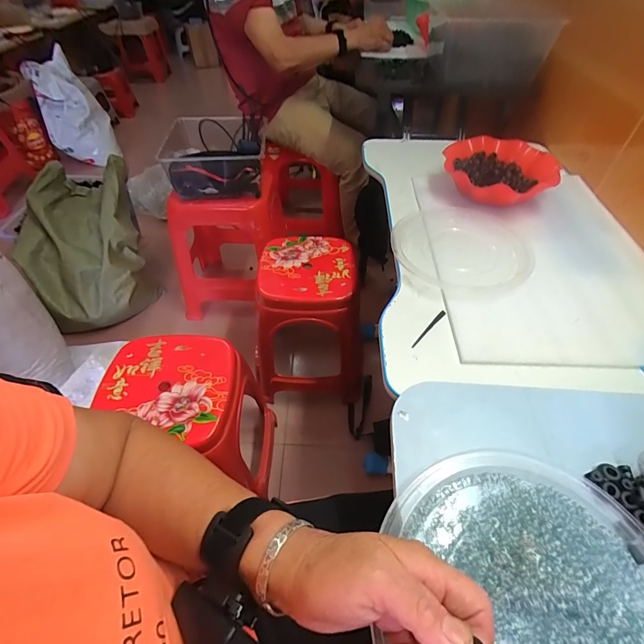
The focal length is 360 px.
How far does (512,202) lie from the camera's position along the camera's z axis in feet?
2.253

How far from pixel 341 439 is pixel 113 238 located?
3.587 feet

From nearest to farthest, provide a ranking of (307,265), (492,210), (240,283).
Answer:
(492,210) < (307,265) < (240,283)

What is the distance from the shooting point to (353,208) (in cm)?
139.1

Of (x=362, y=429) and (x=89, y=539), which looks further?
(x=362, y=429)

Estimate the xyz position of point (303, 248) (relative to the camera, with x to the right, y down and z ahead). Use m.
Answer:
(-0.051, -0.207, 1.016)

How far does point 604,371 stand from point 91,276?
1.514 meters

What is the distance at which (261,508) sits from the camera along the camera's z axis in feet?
0.849

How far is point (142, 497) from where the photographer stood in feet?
0.921

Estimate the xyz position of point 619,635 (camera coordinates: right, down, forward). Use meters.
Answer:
(0.210, 0.221, 0.255)

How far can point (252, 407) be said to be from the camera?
116.9cm

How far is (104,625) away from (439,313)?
0.503 metres

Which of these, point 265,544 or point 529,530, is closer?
point 265,544

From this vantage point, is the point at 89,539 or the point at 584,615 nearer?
the point at 89,539

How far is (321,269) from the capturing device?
95.9 cm

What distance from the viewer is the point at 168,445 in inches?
12.43

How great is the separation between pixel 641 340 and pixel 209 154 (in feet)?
3.519

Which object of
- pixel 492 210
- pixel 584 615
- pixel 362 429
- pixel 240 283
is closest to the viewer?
pixel 584 615

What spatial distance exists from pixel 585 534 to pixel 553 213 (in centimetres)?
58.5

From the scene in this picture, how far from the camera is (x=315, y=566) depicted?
0.690 feet

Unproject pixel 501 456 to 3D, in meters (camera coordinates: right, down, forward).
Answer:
(0.166, 0.124, 0.335)

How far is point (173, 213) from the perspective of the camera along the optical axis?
3.842ft

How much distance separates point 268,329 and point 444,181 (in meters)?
0.544
